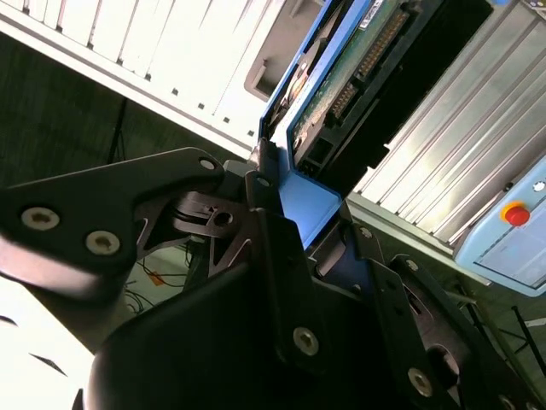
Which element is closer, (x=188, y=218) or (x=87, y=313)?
(x=87, y=313)

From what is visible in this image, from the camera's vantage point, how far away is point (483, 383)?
0.086 meters

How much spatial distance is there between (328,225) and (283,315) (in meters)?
0.074

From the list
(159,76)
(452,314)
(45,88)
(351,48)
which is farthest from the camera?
(45,88)

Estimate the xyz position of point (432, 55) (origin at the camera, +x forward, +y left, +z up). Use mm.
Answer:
(110, -53, 49)

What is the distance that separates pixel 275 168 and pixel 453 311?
0.271 feet

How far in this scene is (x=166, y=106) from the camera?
0.479 m

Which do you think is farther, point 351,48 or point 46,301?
point 351,48

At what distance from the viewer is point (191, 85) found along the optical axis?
18.23 inches

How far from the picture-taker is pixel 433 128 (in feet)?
1.597

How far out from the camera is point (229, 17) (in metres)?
0.419

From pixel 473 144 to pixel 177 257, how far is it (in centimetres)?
124.3

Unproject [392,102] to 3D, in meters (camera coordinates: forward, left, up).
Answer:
(0.118, -0.042, 0.035)

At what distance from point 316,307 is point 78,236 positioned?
0.052m

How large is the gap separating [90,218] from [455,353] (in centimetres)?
10.5

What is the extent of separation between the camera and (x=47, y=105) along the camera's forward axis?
4.246ft

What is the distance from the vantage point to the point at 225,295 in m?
0.074

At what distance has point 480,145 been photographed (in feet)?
1.637

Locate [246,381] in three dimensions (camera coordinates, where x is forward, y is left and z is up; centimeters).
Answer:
(6.0, 0.5, -3.2)

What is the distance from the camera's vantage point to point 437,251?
1.969 feet

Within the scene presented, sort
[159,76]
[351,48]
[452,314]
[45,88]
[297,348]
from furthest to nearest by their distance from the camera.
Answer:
[45,88]
[159,76]
[351,48]
[452,314]
[297,348]

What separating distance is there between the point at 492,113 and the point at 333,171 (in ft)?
1.516

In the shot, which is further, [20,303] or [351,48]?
[351,48]
